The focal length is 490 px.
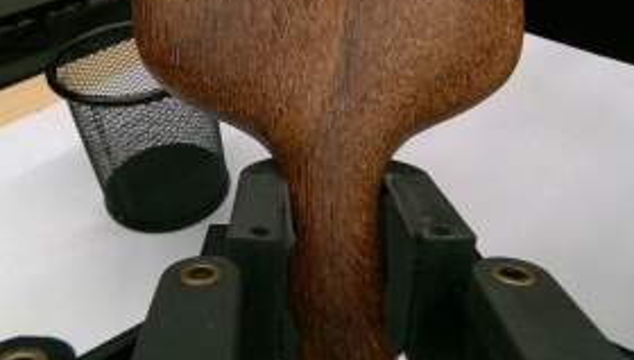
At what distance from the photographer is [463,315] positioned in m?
0.073

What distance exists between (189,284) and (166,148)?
0.689 ft

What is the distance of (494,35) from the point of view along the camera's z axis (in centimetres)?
9.1

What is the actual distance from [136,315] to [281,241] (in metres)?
0.216

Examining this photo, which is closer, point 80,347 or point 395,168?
point 395,168

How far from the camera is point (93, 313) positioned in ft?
0.846

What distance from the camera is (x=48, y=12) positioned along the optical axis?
6.742ft

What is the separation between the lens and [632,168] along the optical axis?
0.348 m

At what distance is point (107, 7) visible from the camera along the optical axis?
84.30 inches

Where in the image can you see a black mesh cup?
[141,134]

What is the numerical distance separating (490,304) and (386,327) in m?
0.024

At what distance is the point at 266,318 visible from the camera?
74mm

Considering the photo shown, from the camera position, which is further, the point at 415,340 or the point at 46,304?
the point at 46,304

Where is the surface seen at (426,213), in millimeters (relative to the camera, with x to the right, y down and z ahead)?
(17, 5, 77)

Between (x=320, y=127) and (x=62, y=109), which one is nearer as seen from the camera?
(x=320, y=127)

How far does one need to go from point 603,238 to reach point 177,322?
0.307 m

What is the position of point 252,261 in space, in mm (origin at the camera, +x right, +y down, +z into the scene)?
(-9, 12, 71)

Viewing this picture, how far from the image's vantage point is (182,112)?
25.7 cm
